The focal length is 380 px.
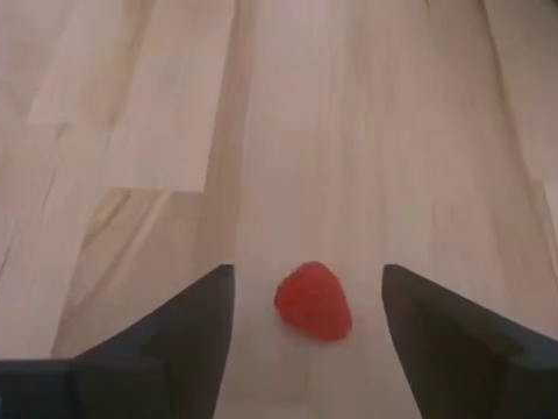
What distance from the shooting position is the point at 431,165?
16.4 cm

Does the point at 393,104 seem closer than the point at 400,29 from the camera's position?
Yes

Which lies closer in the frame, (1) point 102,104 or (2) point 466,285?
(2) point 466,285

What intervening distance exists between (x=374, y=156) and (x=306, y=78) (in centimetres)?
5.5

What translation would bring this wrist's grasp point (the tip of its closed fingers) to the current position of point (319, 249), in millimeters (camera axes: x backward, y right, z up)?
(-38, 5, 4)

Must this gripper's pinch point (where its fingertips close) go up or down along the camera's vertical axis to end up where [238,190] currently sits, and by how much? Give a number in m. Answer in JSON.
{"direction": "up", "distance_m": 0.027}

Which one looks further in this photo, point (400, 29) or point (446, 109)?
point (400, 29)

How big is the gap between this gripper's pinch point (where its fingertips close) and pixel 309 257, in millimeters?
37

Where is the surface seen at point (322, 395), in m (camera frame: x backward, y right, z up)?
(-0.125, 0.015, -0.062)

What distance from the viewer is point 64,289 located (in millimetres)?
142

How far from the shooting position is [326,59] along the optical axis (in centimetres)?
19.3

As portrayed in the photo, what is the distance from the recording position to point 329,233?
15.0cm

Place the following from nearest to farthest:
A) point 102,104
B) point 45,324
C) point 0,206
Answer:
point 45,324 → point 0,206 → point 102,104

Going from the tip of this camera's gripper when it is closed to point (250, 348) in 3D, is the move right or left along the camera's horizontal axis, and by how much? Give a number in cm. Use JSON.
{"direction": "left", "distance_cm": 2.0}

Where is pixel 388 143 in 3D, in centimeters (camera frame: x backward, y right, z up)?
(-16.9, 4.9, 2.9)

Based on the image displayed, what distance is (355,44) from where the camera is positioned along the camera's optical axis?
0.649ft

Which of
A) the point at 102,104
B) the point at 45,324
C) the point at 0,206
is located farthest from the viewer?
the point at 102,104

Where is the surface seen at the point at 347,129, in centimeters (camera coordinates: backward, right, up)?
(-17.3, 3.1, 3.6)

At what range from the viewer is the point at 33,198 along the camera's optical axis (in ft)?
0.53

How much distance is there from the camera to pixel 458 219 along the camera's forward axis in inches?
5.99

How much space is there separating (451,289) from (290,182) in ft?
0.25

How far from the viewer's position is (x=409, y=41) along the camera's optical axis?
0.651ft

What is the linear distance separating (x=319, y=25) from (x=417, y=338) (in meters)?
0.18

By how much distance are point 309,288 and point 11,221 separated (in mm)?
126

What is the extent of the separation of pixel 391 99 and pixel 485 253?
0.08 meters

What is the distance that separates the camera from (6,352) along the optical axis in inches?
5.20

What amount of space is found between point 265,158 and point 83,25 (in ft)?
0.45
